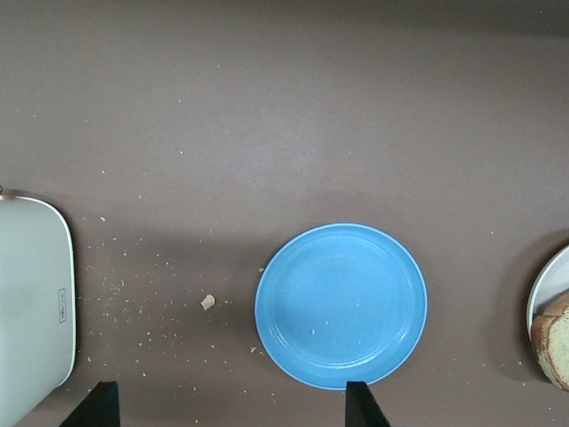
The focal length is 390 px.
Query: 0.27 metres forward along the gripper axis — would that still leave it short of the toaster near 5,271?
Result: no
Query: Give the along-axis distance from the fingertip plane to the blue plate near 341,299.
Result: 29.4 centimetres
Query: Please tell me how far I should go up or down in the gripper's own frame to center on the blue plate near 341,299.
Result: down by 3.0 centimetres
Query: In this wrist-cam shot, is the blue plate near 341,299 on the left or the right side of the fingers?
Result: right
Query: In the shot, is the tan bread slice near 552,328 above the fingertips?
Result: yes
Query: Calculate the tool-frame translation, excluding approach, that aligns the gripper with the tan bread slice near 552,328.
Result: right by 34.0 centimetres, then down by 5.6 centimetres
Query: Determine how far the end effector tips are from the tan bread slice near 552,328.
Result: 43.2 centimetres
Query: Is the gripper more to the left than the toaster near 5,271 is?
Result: no
